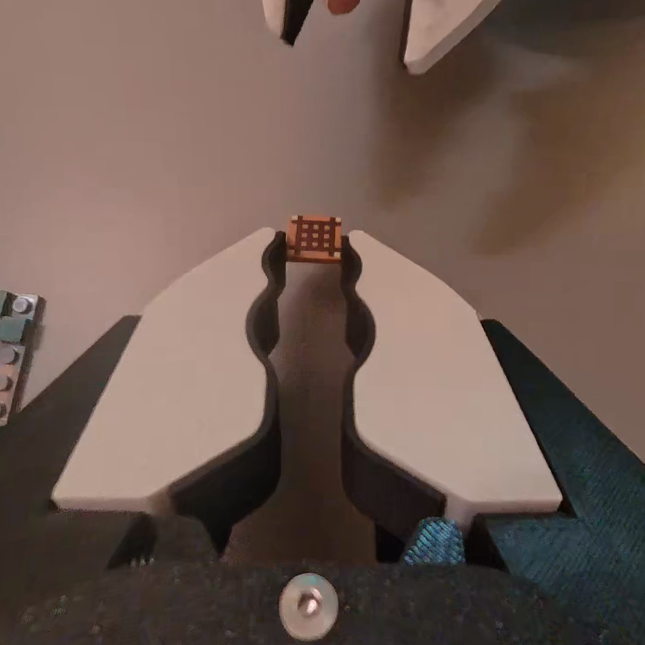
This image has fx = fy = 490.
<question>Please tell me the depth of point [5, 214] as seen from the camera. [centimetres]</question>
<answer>16.4 cm</answer>
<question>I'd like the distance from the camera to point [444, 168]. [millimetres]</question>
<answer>172 mm</answer>
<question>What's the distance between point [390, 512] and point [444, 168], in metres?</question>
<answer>0.133 m</answer>
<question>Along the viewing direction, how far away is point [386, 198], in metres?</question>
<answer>0.170 m</answer>
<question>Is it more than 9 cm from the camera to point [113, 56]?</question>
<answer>Yes</answer>
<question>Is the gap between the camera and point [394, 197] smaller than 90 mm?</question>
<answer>No</answer>
